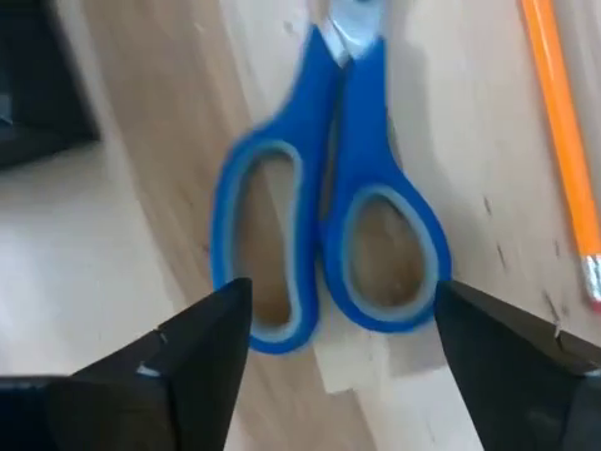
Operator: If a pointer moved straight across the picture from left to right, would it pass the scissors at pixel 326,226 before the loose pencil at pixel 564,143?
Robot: yes
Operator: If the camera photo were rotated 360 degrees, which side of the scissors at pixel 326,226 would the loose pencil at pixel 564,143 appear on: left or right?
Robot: right
